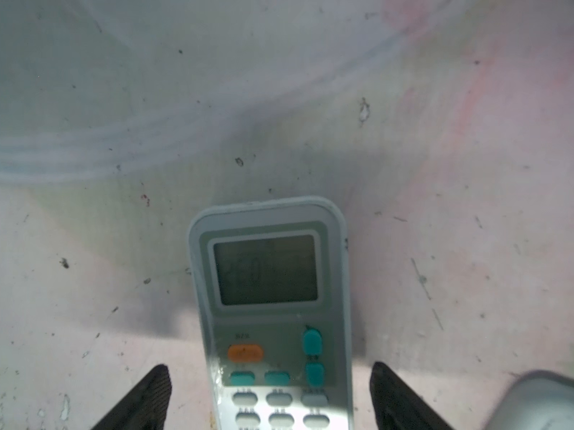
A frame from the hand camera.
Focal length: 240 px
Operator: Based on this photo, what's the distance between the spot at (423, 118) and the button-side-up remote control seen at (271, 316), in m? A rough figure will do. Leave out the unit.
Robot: 0.08
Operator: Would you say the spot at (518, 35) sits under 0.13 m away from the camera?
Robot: Yes.
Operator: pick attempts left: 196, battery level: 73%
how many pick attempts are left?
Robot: there are 196 pick attempts left.
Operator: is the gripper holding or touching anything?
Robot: it doesn't look like it's holding anything yet.
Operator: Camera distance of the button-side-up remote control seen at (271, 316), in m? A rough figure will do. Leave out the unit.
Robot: 0.08
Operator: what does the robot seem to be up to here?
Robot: reaching to pick up a remote
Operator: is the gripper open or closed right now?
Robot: it's open, with its two fingers spread apart.
